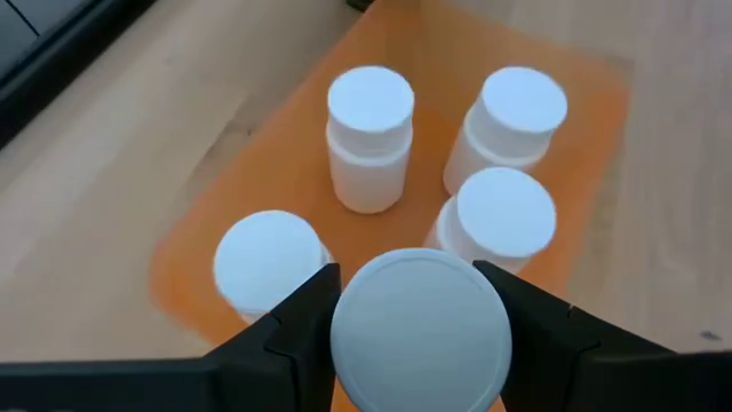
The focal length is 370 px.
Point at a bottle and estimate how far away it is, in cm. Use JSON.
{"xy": [269, 263], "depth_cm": 12.3}
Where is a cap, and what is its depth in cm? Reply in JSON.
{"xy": [422, 326], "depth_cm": 7.3}
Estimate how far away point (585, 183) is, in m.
0.222
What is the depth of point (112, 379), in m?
0.035
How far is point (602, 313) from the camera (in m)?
0.189
